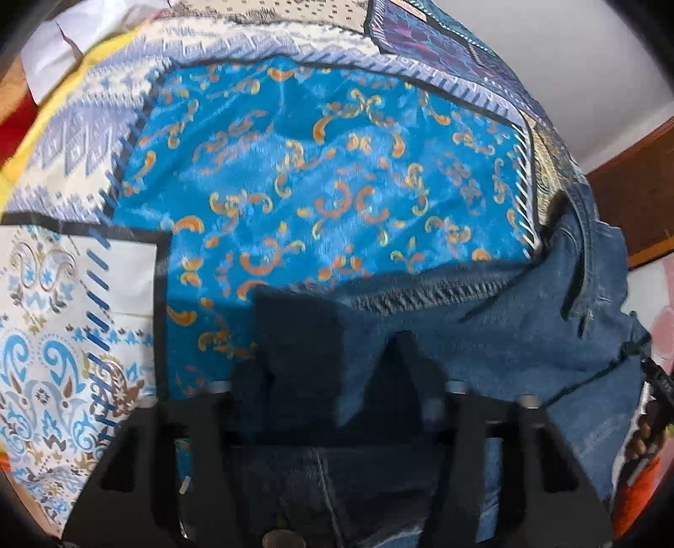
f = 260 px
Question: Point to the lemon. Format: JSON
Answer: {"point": null}

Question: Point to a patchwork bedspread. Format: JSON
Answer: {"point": [337, 177]}

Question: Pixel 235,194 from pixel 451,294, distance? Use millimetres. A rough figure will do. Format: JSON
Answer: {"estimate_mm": 122}

